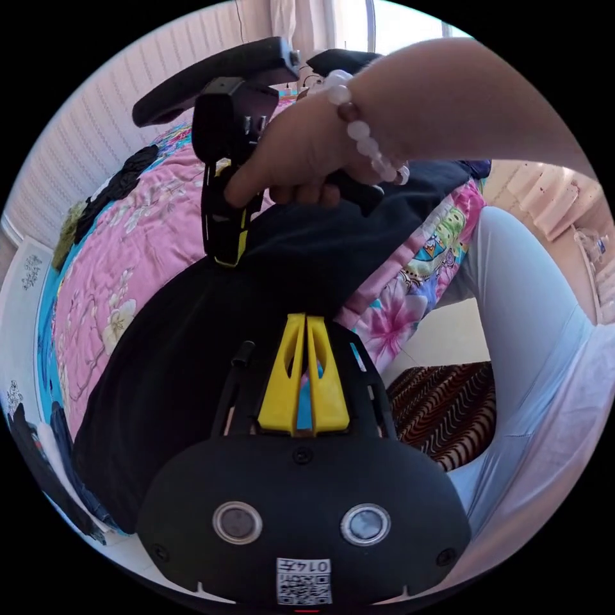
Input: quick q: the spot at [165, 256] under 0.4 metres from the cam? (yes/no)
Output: yes
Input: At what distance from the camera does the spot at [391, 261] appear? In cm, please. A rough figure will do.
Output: The camera is 19 centimetres from the spot at [391, 261].
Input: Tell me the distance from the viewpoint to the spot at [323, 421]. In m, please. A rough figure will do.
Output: About 0.06 metres.
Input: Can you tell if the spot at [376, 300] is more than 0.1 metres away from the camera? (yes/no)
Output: yes
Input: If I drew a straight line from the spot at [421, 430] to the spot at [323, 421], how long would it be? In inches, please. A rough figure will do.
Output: About 15 inches, straight-line.
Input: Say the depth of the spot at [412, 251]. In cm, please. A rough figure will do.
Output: I'd estimate 20 centimetres.
